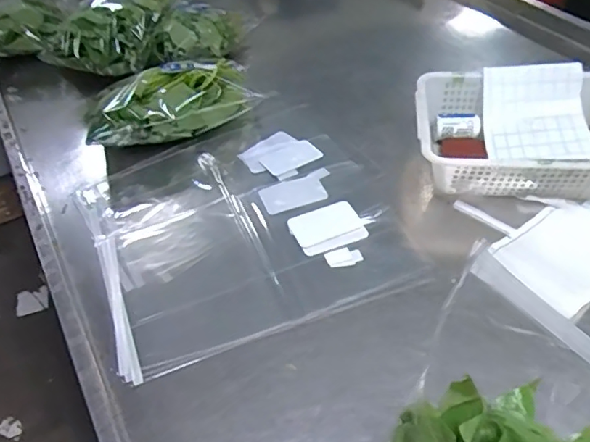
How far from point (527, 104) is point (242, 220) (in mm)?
497

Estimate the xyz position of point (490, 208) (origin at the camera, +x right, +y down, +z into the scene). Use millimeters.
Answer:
(300, -19, 818)

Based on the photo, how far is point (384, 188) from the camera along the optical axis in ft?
2.79

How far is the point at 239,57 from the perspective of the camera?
3.939 ft

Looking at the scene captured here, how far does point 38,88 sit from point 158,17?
29.9cm

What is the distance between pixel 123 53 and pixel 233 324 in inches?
24.31

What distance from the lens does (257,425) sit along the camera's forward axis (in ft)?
1.92

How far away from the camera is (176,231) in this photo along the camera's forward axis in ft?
2.62

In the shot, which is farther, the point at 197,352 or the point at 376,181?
the point at 376,181

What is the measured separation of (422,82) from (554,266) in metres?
0.37

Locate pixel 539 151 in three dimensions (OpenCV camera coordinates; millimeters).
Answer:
(382, -108, 836)

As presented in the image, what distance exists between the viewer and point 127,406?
0.60m

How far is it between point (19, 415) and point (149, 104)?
0.98 meters

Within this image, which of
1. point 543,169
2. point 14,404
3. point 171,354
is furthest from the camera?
point 14,404

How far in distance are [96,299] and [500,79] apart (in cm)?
70.8

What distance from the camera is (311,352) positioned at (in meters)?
0.65

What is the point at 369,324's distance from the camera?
2.217ft

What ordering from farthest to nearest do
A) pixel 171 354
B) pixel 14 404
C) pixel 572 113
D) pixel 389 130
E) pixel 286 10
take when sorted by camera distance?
1. pixel 286 10
2. pixel 14 404
3. pixel 389 130
4. pixel 572 113
5. pixel 171 354

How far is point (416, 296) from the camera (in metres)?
0.70

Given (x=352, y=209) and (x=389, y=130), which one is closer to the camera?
(x=352, y=209)

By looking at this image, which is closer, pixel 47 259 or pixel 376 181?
pixel 47 259

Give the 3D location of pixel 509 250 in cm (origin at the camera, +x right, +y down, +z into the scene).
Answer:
(28.6, 3.9, 71.3)

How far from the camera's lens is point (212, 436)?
0.58 m
